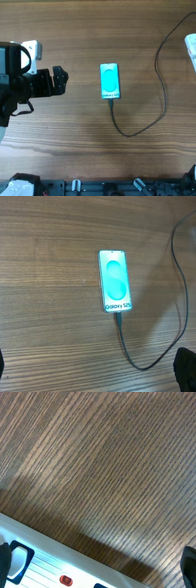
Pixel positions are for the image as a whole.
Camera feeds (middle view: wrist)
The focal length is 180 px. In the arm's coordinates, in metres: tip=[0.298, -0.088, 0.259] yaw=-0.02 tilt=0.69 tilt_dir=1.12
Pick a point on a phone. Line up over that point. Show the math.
Phone: at (114, 282)
Going straight down, the gripper lands at: (44, 331)
Gap right in the image ≈ 0.154 m
Gap up in the image ≈ 0.112 m
Image right, in the arm's axes = (cos(yaw), sin(yaw)) = (cos(-0.02), sin(-0.02)) = (1.000, -0.020)
Image up, in the arm's axes = (-sin(yaw), cos(yaw)) = (0.020, 1.000)
Move = gap right * image right + gap up * image up = 0.154 * (1.000, -0.020) + 0.112 * (0.020, 1.000) = (0.156, 0.109) m
Goal = tip + move = (0.298, -0.088) + (0.156, 0.109) = (0.454, 0.021) m
Length of the move = sqrt(0.156^2 + 0.109^2) = 0.190 m
Already lined up (within 0.02 m)? 0.190 >= 0.02, so no
